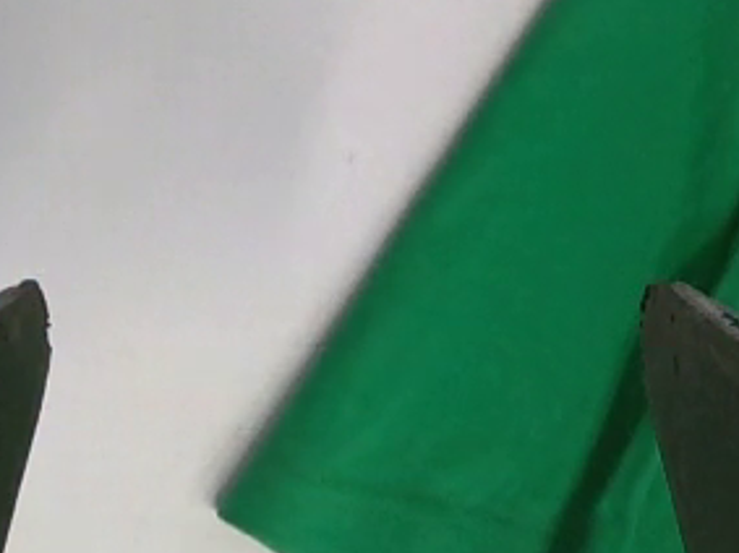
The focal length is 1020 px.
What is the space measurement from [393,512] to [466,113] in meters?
0.114

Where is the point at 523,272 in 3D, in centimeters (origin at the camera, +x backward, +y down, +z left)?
(-28.9, -0.2, -4.3)

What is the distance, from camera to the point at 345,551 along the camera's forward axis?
28.6 cm

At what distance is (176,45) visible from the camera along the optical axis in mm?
229

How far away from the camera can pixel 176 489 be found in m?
0.264

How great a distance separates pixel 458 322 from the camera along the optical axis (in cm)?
28.2

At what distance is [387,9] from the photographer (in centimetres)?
25.0

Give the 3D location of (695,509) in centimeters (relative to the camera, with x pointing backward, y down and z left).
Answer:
(-12.8, 2.8, -4.0)

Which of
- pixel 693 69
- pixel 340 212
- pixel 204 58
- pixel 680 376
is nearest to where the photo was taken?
pixel 680 376

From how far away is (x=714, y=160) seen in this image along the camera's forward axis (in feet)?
1.008

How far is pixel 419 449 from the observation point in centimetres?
29.0

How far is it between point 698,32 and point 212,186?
150 mm

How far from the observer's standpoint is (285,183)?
0.252 meters

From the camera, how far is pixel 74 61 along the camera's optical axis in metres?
0.219

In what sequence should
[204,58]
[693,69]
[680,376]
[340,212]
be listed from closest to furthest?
[680,376]
[204,58]
[340,212]
[693,69]

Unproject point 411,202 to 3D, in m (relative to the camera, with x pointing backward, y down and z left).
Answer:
(-0.269, -0.021, -0.011)

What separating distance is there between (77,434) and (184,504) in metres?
0.036

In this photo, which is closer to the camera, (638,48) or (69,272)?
(69,272)

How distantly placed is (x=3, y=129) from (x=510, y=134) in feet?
0.429

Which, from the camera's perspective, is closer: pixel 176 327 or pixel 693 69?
pixel 176 327

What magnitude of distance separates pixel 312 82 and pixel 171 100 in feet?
0.118

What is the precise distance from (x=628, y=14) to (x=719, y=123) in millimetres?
49
